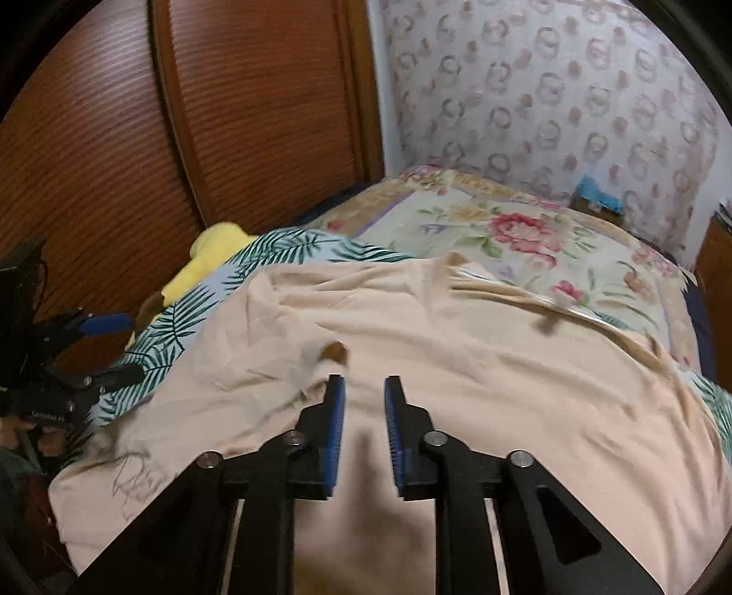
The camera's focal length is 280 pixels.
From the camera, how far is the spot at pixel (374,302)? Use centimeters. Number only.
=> 27.0
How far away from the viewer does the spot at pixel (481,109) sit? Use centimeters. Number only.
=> 135.1
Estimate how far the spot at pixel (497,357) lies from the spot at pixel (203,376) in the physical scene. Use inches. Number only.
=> 10.0
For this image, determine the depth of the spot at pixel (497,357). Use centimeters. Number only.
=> 21.0
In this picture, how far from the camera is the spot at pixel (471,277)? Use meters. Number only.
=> 0.276
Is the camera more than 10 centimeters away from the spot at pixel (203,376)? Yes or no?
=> yes
